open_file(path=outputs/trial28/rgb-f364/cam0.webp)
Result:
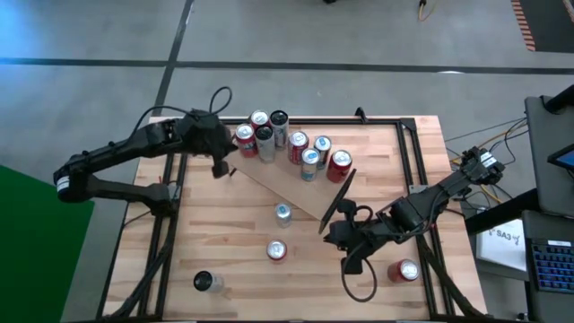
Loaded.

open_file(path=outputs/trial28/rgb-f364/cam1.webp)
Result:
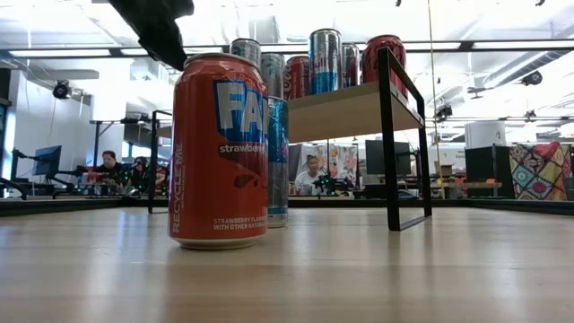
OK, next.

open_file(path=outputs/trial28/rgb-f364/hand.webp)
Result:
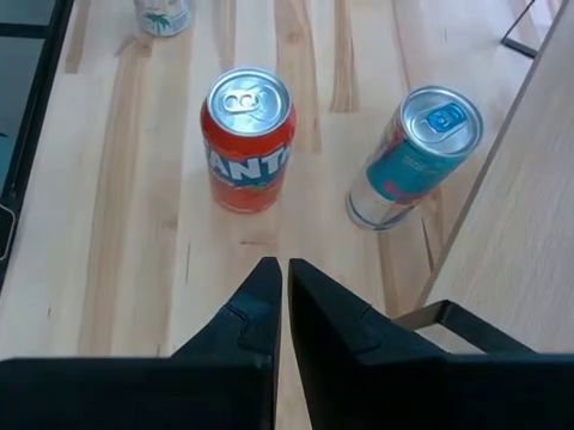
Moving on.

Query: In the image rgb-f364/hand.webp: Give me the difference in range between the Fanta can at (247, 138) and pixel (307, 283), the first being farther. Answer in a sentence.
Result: The Fanta can at (247, 138) is more remote from the camera than pixel (307, 283) by 15.4 centimeters.
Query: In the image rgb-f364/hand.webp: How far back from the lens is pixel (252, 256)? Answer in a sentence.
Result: The depth of pixel (252, 256) is 33.7 centimeters.
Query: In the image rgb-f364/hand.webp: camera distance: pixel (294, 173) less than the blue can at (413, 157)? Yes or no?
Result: no
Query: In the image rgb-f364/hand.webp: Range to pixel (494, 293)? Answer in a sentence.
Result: Looking through the camera, pixel (494, 293) is about 19.5 centimeters away.
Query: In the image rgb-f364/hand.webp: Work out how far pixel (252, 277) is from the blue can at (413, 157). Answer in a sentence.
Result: The Euclidean distance from pixel (252, 277) to the blue can at (413, 157) measures 18.5 centimeters.
